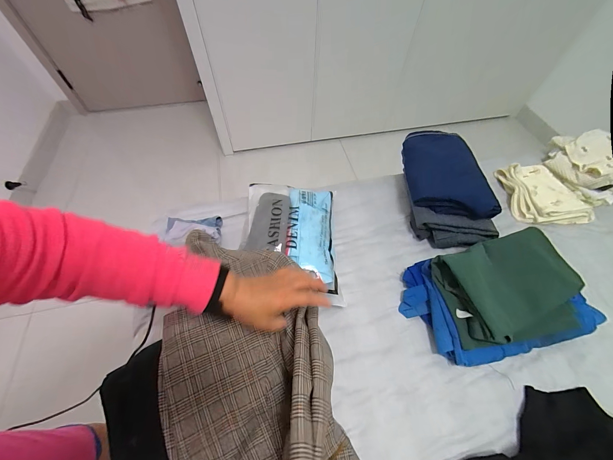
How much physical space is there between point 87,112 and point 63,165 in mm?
496

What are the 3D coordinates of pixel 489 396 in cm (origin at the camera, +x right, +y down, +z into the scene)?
(35.3, 32.1, 50.7)

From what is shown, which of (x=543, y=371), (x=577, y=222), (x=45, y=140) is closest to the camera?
(x=543, y=371)

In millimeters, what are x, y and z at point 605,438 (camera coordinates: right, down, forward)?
(517, 361, 455)

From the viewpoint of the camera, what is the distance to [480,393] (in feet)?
1.674

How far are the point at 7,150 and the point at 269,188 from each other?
7.257 feet

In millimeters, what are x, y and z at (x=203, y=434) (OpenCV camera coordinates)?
(-154, 306, 394)

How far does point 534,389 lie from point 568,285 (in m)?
0.221

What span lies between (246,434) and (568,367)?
0.650m

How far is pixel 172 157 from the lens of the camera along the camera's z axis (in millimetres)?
2141

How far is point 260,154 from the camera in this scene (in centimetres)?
167.1

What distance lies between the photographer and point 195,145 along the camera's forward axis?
79.41 inches

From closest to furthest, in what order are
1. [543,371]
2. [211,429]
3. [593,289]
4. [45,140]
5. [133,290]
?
1. [133,290]
2. [211,429]
3. [543,371]
4. [593,289]
5. [45,140]

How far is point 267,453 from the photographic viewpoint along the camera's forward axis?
42.1 centimetres

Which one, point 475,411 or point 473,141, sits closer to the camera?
point 475,411

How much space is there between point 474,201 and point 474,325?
11.49 inches

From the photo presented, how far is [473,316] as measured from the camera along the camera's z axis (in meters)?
0.522

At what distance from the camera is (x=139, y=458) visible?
406mm

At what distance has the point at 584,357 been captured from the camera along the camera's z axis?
1.831ft

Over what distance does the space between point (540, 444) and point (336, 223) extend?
0.573 metres

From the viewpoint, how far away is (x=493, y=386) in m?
0.519

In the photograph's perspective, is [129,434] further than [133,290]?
Yes

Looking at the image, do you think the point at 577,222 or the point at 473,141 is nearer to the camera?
the point at 577,222
